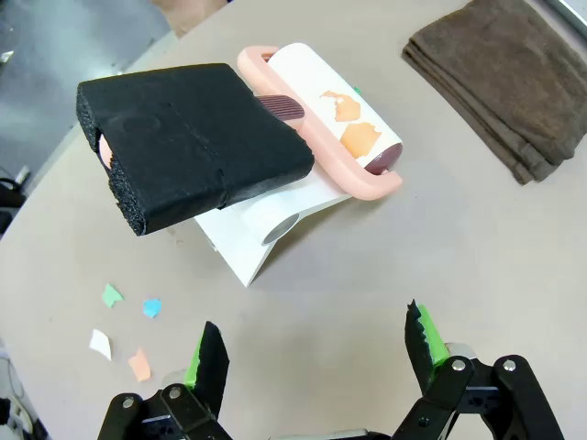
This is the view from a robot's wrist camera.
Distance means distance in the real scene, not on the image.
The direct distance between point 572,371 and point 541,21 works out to 34.9 centimeters.
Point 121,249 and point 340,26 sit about 28.3 centimeters from each other.
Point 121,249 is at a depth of 26.5 centimeters.
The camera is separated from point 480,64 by 23.1 centimeters.
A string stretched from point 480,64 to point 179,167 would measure 26.5 centimeters.
